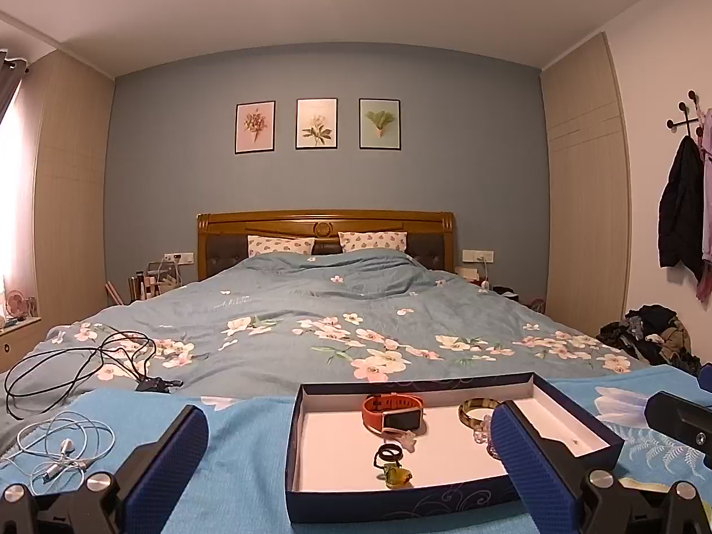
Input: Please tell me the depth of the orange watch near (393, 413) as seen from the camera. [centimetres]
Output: 33.7 cm
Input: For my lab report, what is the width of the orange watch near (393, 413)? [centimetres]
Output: 6.3 cm
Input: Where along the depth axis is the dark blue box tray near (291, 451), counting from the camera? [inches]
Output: 10.6 in
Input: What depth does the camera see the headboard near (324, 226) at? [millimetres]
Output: 2318 mm
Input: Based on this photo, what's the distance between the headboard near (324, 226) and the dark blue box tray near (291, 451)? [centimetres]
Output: 215.4 cm
